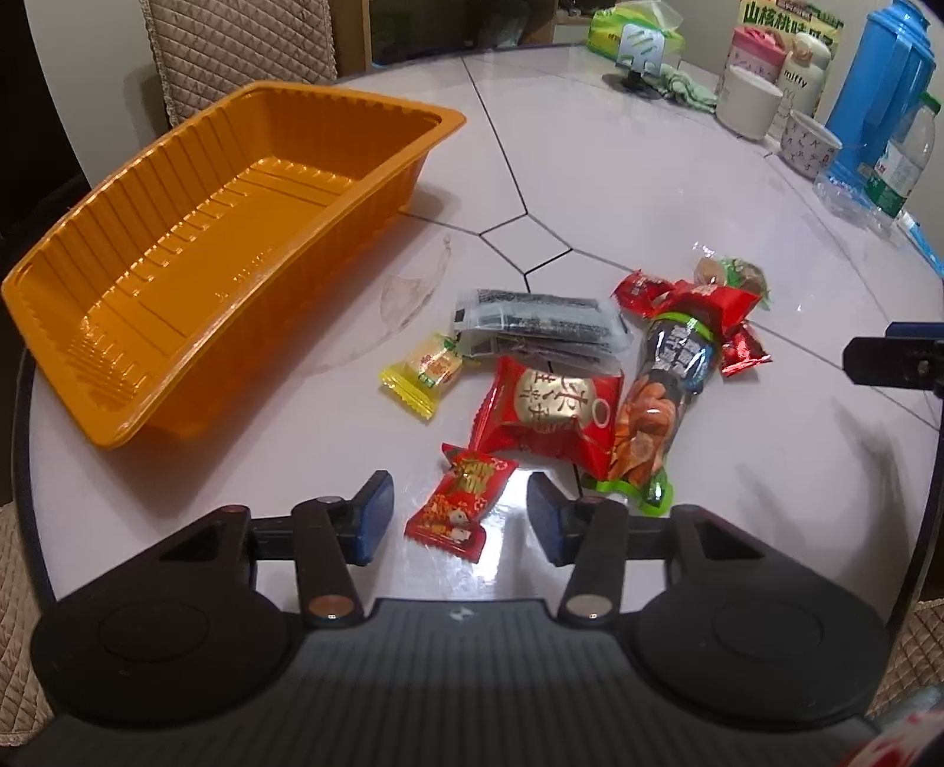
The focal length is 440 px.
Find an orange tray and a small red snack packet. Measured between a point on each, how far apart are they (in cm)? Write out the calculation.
Orange tray: at (165, 286), depth: about 24.9 cm
Small red snack packet: at (546, 413), depth: about 17.9 cm
Offset in the image plane: about 25.0 cm
Depth offset = 24.9 - 17.9 = 7.0 cm
Straight-line distance = sqrt(offset in the image plane^2 + depth offset^2) = sqrt(25.0^2 + 7.0^2) = 26.0 cm
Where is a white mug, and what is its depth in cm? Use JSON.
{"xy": [749, 102], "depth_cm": 39.7}
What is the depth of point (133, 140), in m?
0.857
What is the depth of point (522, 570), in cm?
17.4
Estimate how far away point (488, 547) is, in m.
0.179
